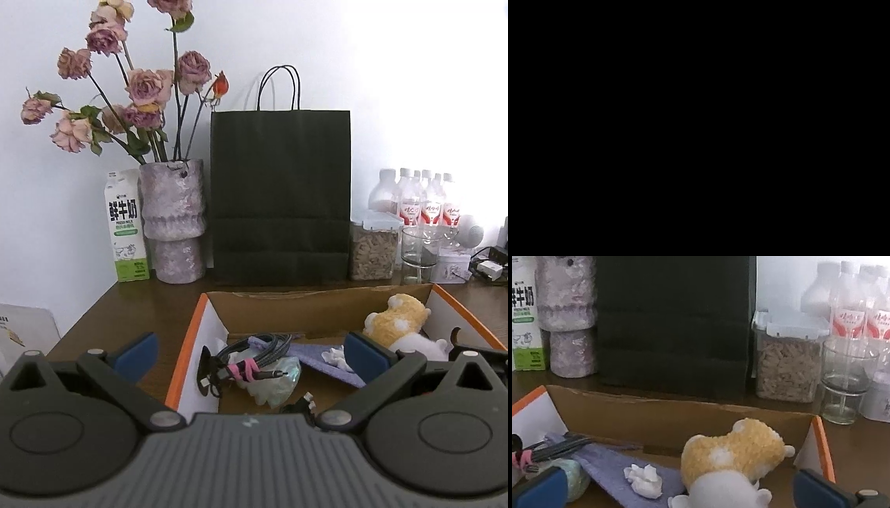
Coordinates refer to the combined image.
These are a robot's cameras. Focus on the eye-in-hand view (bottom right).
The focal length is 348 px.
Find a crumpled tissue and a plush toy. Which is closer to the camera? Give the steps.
Crumpled tissue: pixel (643, 478), depth ≈ 32.3 cm
Plush toy: pixel (730, 483), depth ≈ 28.4 cm
Compare the depths: 28.4 < 32.3
Closer: plush toy
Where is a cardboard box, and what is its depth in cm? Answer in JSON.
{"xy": [681, 413], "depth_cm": 38.6}
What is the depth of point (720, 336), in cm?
51.9
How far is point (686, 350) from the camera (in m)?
0.55
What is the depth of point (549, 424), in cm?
41.4
